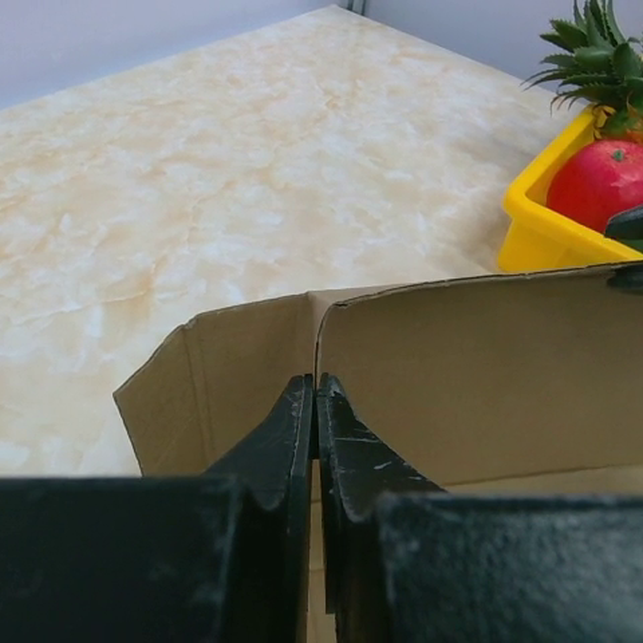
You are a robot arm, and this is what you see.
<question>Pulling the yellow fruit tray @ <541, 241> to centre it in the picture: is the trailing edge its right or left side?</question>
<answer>right</answer>
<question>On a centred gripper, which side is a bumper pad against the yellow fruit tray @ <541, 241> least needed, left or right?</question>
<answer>left</answer>
